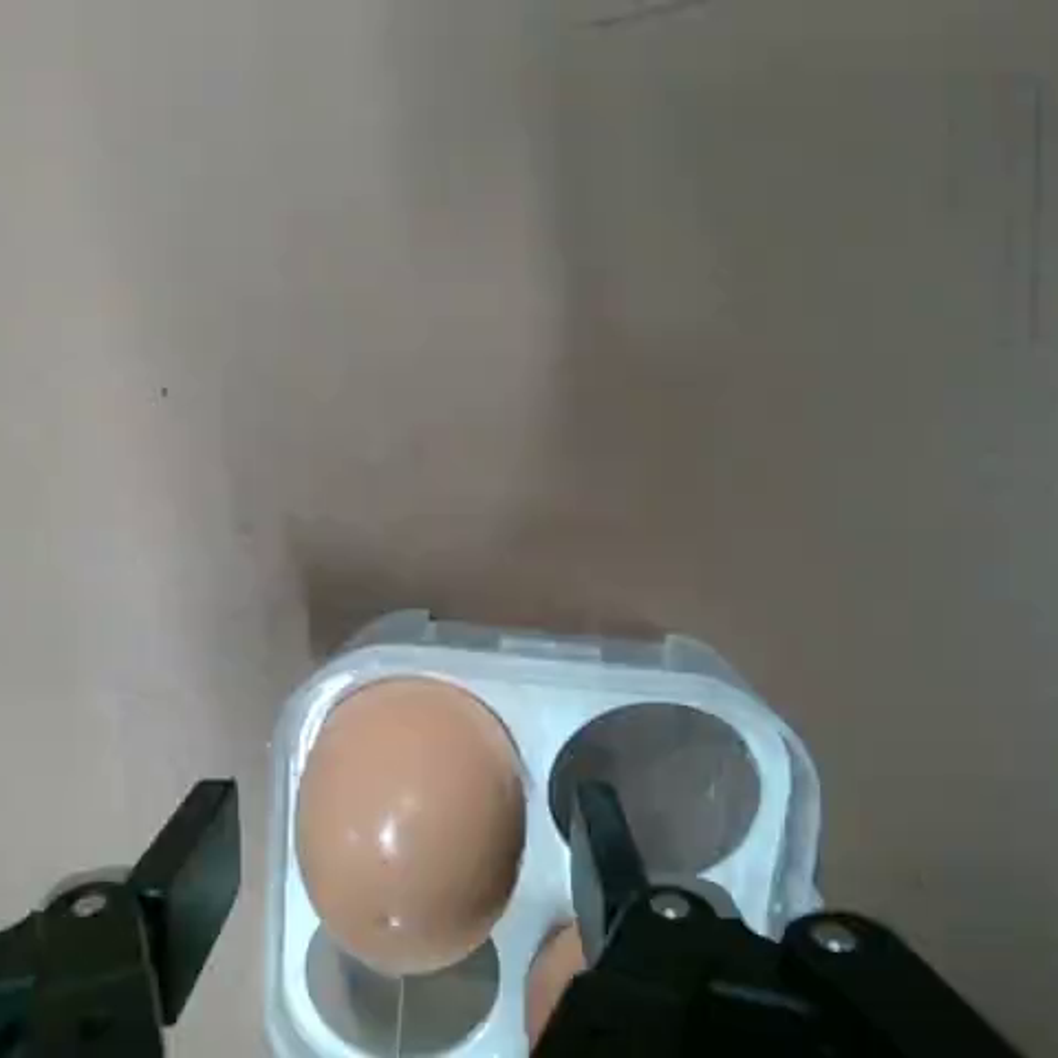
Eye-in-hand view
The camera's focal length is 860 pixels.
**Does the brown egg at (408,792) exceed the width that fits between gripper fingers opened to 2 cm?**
yes

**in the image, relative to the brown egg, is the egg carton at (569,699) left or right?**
right

